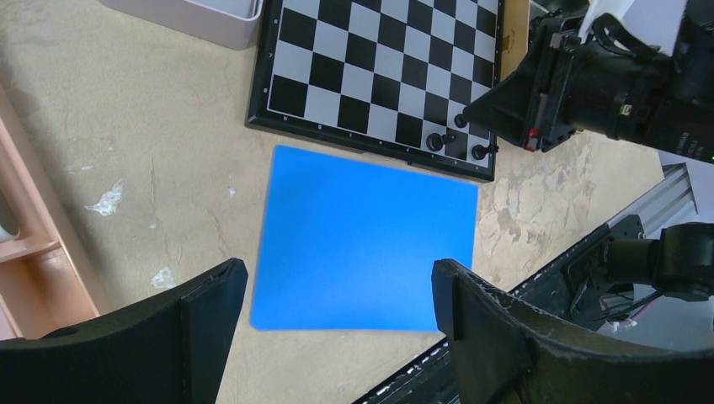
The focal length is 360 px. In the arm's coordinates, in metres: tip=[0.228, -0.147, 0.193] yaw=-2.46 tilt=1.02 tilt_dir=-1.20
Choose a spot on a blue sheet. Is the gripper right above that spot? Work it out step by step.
Blue sheet: at (365, 220)
Going straight down, the gripper lands at: (257, 256)
Error right in the picture ≈ 0.100 m
Error up in the picture ≈ 0.033 m
Picture right, in the arm's axes = (cos(yaw), sin(yaw)) = (cos(-2.46), sin(-2.46)) = (-0.777, -0.630)
Picture up, in the arm's axes = (-sin(yaw), cos(yaw)) = (0.630, -0.777)
Move = error right × picture right + error up × picture up = 0.100 × (-0.777, -0.630) + 0.033 × (0.630, -0.777) = (-0.057, -0.089) m
Target = tip + move = (0.228, -0.147) + (-0.057, -0.089) = (0.171, -0.236) m
Distance to move = √((-0.057)² + (-0.089)²) = 0.106 m
Lined up (within 0.02 m)? 0.106 ≥ 0.02, so no
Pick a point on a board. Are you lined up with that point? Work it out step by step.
Board: at (375, 66)
Going straight down, the gripper lands at: (257, 256)
Error right in the picture ≈ 0.102 m
Error up in the picture ≈ 0.183 m
Picture right, in the arm's axes = (cos(yaw), sin(yaw)) = (cos(-2.46), sin(-2.46)) = (-0.777, -0.630)
Picture up, in the arm's axes = (-sin(yaw), cos(yaw)) = (0.630, -0.777)
Move = error right × picture right + error up × picture up = 0.102 × (-0.777, -0.630) + 0.183 × (0.630, -0.777) = (0.036, -0.206) m
Target = tip + move = (0.228, -0.147) + (0.036, -0.206) = (0.264, -0.353) m
Distance to move = √(0.036² + (-0.206)²) = 0.209 m
Lined up (within 0.02 m)? 0.209 ≥ 0.02, so no
